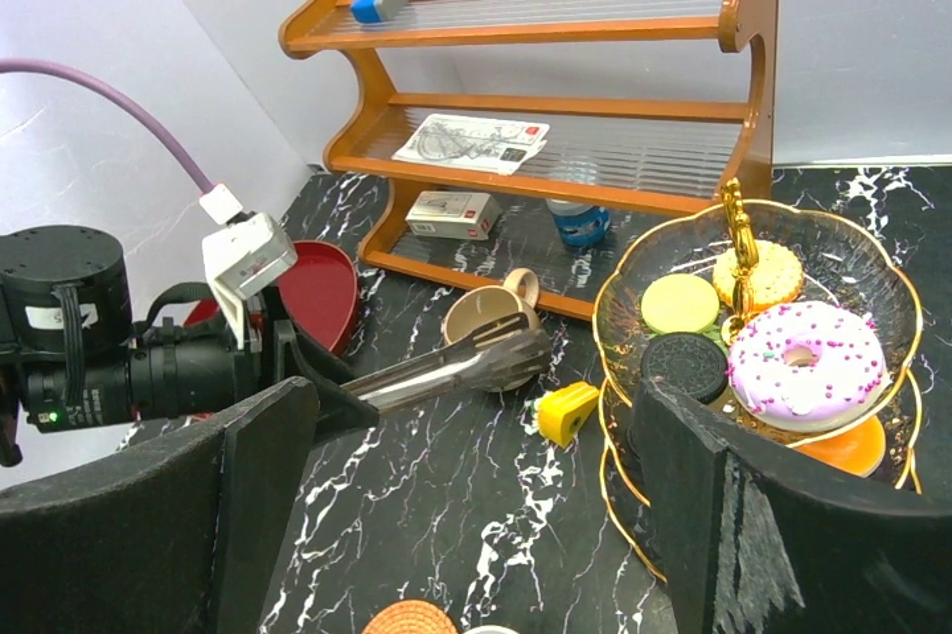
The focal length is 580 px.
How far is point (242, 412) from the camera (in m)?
0.11
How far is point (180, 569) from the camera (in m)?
0.09
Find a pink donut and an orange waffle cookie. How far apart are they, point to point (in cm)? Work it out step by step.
Pink donut: pixel (809, 379), depth ≈ 25.6 cm
Orange waffle cookie: pixel (778, 271), depth ≈ 32.2 cm
Gap across the image ≈ 5.7 cm
Depth gap = 32.2 − 25.6 = 6.6 cm
Total distance = √(gap across the image² + depth gap²) = √(5.7² + 6.6²) = 8.7 cm
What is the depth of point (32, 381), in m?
0.31
